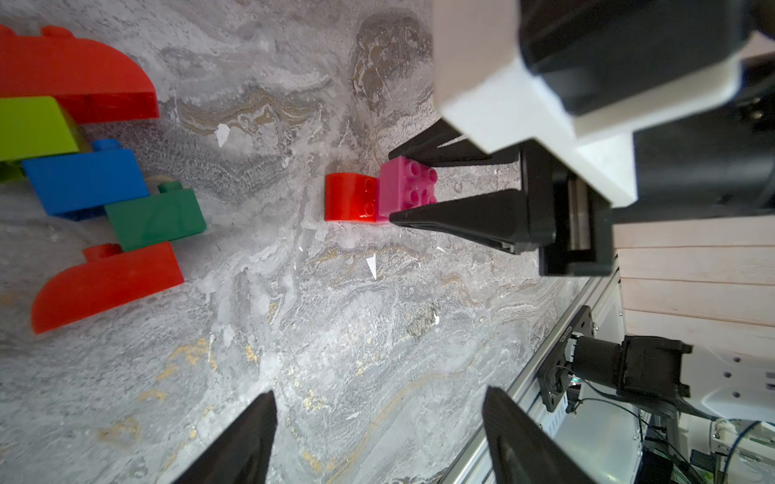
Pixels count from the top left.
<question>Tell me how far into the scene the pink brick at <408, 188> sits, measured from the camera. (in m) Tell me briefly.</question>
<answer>I'd estimate 0.166 m.</answer>
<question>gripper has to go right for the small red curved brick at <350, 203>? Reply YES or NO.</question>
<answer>NO</answer>
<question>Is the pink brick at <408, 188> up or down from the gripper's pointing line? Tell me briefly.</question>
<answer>Move the gripper up.</answer>
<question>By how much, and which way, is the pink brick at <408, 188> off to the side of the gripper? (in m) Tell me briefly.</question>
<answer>I'd say 0.017 m to the right.</answer>
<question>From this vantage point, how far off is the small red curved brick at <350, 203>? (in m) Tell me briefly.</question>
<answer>That's 0.184 m.</answer>
